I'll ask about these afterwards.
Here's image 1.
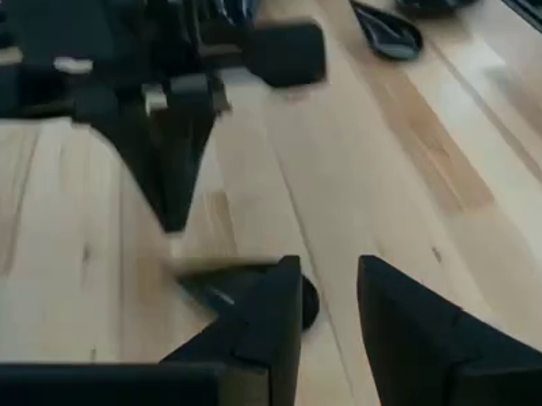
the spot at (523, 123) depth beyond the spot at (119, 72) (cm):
10.9
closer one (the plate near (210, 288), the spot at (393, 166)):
plate near (210, 288)
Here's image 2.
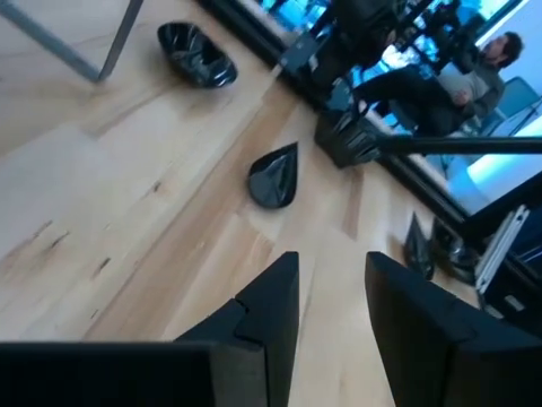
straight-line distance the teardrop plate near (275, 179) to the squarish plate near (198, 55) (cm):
15.5
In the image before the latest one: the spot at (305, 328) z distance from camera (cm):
25.1
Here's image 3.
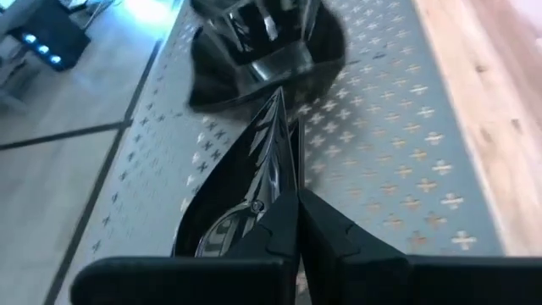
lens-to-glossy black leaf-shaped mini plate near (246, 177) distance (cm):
12.2
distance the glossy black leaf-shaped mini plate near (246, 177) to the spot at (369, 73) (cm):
10.2
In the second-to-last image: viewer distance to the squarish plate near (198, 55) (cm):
38.1
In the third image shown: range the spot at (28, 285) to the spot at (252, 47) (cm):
195.8
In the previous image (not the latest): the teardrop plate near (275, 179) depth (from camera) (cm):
34.2
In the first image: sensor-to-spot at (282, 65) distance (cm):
20.3
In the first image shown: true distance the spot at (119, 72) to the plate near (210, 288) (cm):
13.6
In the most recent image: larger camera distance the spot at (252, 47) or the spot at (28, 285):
spot at (28, 285)
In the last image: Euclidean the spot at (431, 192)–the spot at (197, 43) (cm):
16.1
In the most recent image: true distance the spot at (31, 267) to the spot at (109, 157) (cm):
73.0
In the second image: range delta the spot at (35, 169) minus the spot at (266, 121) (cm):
-20.2
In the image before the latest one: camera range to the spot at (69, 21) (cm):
32.8
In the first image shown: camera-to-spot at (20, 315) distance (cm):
28.3
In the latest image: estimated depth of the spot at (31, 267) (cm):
151.2
